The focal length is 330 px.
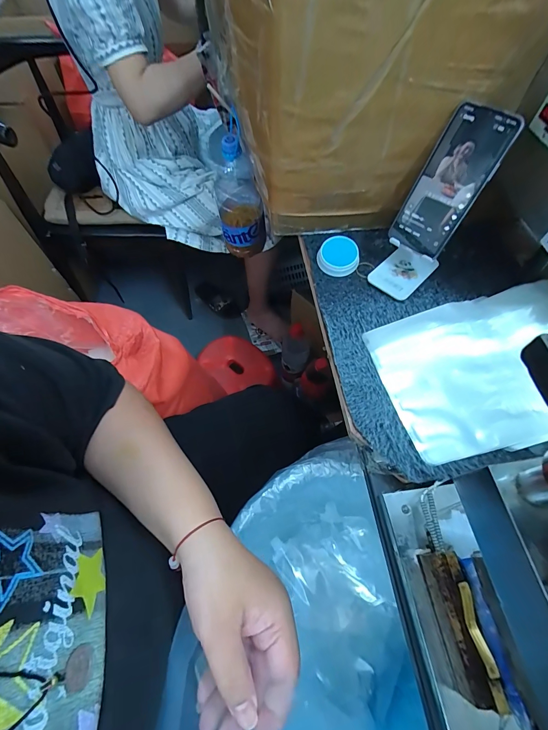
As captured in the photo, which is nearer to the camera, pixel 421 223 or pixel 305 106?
pixel 305 106

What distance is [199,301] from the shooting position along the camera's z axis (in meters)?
1.439

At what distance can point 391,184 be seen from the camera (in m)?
0.465

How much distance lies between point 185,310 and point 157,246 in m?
0.330

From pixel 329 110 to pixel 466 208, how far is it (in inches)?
8.09

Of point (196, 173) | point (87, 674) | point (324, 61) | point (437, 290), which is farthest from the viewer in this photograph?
point (196, 173)

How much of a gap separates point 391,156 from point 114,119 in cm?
78.1

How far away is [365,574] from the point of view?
21.98 inches

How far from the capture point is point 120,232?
0.948 metres

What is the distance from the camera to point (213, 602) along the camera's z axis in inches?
9.66

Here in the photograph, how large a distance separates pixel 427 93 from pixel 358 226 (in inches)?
7.26

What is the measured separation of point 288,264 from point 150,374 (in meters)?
0.779

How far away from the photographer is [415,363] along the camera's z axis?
0.420 meters

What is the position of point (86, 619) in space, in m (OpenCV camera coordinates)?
(-0.140, 0.191, 0.246)

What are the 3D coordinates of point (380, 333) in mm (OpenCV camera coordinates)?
(144, -43, 443)

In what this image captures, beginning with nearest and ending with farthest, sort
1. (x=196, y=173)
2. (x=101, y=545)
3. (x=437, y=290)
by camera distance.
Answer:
(x=101, y=545) → (x=437, y=290) → (x=196, y=173)

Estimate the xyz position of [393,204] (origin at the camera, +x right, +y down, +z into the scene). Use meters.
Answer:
(0.182, -0.244, 0.499)

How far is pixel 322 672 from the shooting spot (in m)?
0.511

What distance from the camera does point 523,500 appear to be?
187 millimetres

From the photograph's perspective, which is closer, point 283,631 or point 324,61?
point 283,631

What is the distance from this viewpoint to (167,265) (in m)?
1.099

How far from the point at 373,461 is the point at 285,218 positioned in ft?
1.256

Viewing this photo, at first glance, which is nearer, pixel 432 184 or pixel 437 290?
pixel 432 184
